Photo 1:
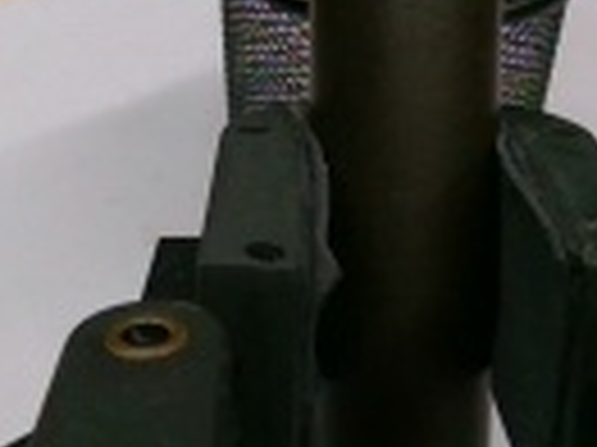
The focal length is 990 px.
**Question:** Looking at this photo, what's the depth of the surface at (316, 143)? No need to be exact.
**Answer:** 92mm

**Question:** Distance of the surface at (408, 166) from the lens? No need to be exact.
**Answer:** 89mm

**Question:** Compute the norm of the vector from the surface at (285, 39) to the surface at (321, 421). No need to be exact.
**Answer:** 122mm

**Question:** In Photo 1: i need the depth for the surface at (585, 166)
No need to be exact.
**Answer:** 90mm

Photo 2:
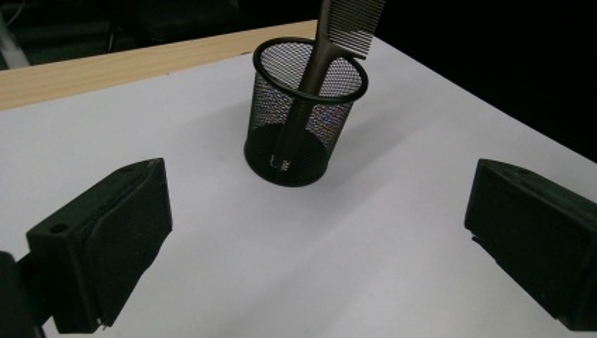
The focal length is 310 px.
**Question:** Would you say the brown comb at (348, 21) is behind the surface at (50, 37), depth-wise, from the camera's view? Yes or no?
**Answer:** no

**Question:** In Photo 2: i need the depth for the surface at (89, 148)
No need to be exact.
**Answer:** 257mm

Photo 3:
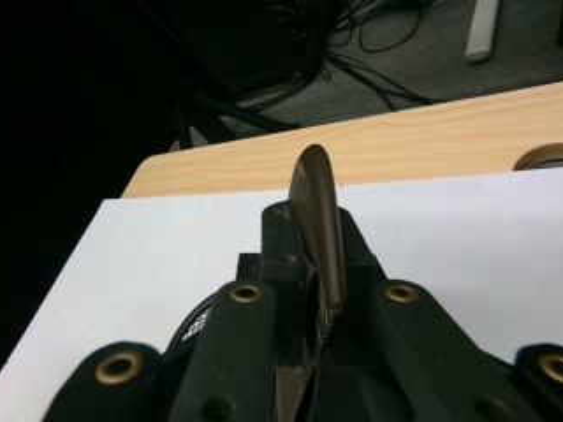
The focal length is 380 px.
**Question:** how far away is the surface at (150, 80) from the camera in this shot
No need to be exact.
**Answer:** 1411mm

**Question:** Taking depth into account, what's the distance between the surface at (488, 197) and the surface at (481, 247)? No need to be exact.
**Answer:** 36mm

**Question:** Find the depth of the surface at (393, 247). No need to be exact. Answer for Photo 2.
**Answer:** 259mm

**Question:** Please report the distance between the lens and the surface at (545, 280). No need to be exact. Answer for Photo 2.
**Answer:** 69mm

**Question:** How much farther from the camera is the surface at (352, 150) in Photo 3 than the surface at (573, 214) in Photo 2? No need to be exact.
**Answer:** 310mm

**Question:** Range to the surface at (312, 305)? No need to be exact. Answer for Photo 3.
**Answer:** 80mm

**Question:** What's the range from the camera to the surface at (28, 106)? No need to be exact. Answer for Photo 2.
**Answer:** 274mm

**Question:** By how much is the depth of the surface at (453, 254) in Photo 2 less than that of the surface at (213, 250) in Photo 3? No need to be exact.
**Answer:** 104mm

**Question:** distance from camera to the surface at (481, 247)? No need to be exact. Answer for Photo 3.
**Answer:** 239mm

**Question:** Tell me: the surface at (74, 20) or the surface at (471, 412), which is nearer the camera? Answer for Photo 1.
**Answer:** the surface at (471, 412)

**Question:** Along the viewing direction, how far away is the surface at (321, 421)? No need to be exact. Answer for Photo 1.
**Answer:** 100mm

